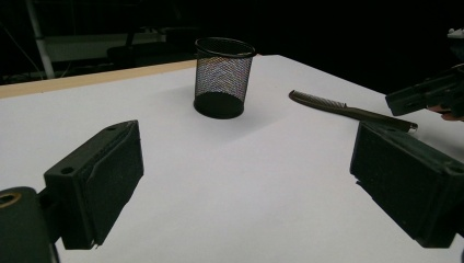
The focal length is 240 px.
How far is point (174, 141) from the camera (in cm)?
29.9
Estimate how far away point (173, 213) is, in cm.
21.3
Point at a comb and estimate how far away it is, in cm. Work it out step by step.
Position in the image: (351, 110)
Edges: (289, 95), (415, 129)
Apparent size = sqrt((415 - 289)^2 + (129 - 95)^2) = 131 px
Real size: about 22.3 cm
Distance = focal length * real size / apparent size = 240 * 22.3 / 131 = 40.9 cm
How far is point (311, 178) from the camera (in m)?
0.278
